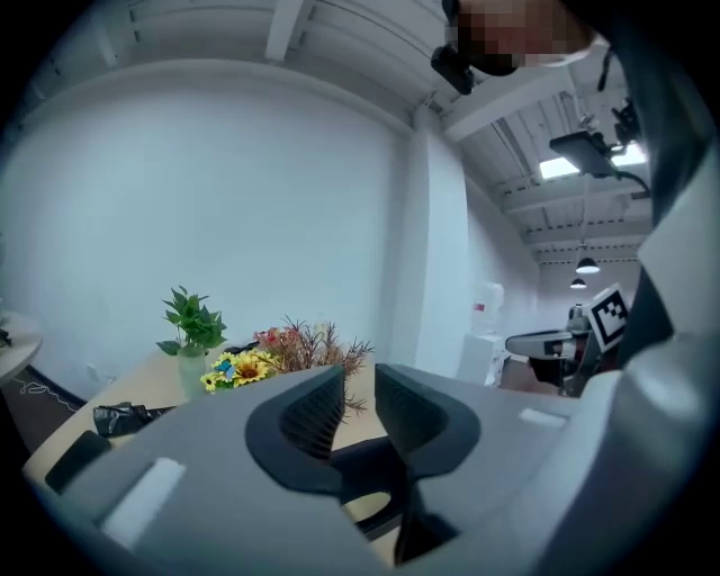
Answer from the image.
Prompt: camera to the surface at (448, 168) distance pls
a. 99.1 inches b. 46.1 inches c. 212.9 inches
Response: b. 46.1 inches

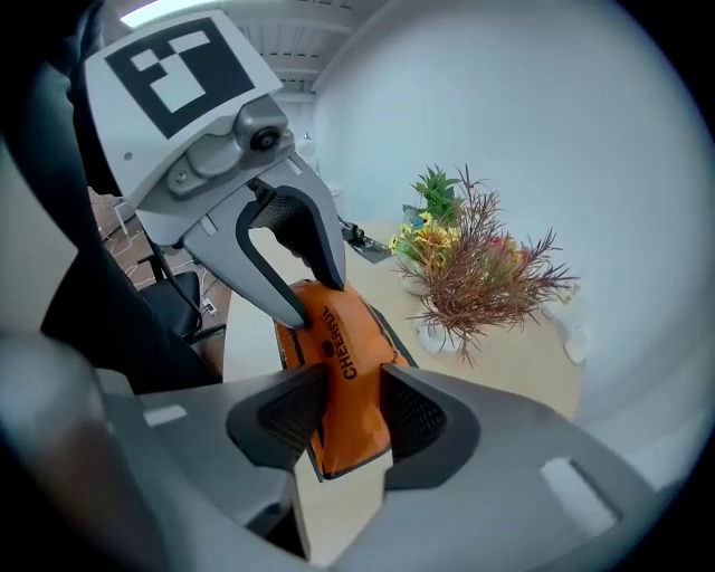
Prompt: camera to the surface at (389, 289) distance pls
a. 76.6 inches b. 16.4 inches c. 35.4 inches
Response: b. 16.4 inches

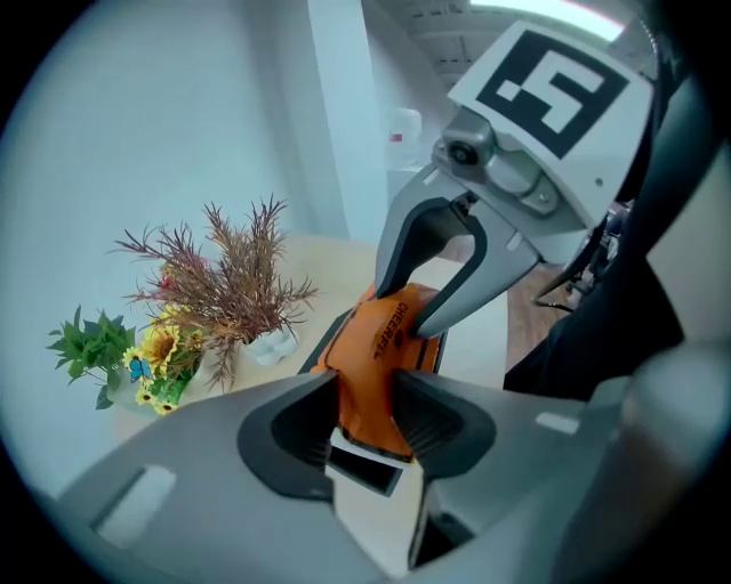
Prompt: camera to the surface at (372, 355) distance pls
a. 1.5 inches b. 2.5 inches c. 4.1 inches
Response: c. 4.1 inches

